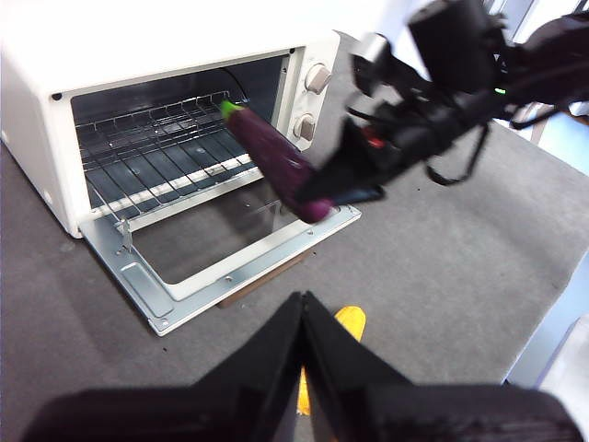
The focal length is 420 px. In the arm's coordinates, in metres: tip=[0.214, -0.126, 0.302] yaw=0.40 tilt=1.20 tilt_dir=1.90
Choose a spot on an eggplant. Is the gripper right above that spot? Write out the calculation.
Eggplant: at (277, 161)
Going straight down, the gripper lands: below the image
Gap right in the image ≈ -0.002 m
Gap up in the image ≈ 0.262 m
Image right, in the arm's axes = (cos(yaw), sin(yaw)) = (cos(0.40), sin(0.40)) = (0.921, 0.389)
Image up, in the arm's axes = (-sin(yaw), cos(yaw)) = (-0.389, 0.921)
Move = gap right × image right + gap up × image up = -0.002 × (0.921, 0.389) + 0.262 × (-0.389, 0.921) = (-0.104, 0.241) m
New position = tip + move = (0.214, -0.126) + (-0.104, 0.241) = (0.110, 0.115) m
Length of the move = √((-0.104)² + 0.241²) = 0.262 m
Lined up (within 0.02 m)? 0.262 ≥ 0.02, so no
